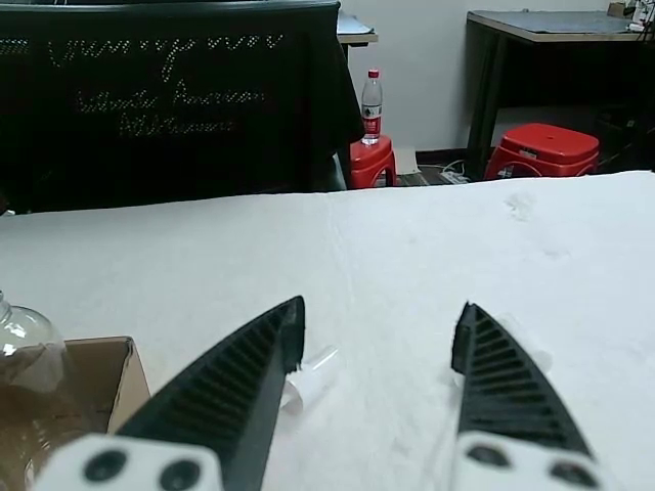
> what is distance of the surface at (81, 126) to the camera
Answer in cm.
roughly 60.4 centimetres
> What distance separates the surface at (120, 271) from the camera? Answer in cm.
roughly 41.9 centimetres
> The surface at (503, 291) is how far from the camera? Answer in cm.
roughly 40.3 centimetres
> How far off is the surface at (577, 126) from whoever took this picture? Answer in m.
roughly 2.093 metres
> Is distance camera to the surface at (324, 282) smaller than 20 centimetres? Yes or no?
no
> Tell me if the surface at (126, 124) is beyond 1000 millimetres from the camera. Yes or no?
no
